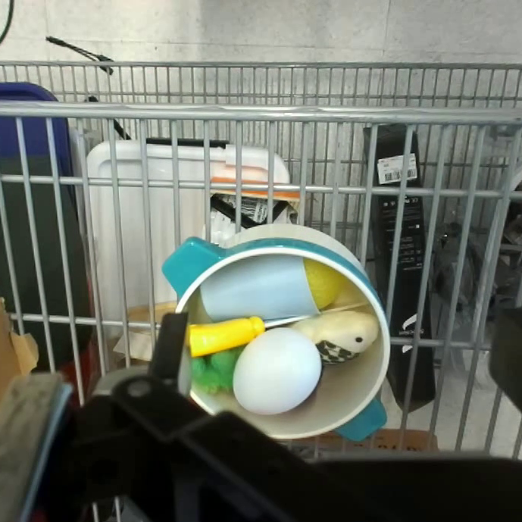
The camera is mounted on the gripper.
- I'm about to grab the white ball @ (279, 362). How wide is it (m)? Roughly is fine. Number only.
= 0.05
